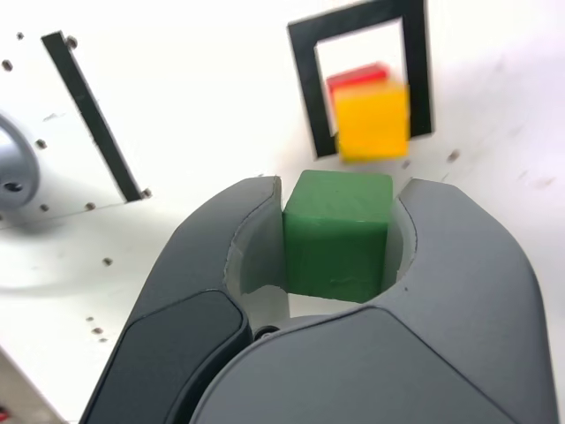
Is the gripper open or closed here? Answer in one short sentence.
The gripper looks closed around something between its fingers.
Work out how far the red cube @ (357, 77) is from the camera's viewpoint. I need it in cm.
Approximately 23.0 cm.
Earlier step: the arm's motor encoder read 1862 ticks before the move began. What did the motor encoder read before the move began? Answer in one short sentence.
The motor encoder read 1862 ticks.
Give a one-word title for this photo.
Grasping
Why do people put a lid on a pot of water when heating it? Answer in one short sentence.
A lid keeps the heat in so the water boils sooner.
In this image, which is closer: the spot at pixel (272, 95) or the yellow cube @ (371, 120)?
The yellow cube @ (371, 120).
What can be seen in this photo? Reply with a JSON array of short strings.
["green cube", "yellow-orange cube", "red cube", "black square outline", "black strip", "gray gripper fingers", "white surface with small holes", "gray rounded object at the left edge"]
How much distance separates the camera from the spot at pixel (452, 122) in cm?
Approximately 27.1 cm.
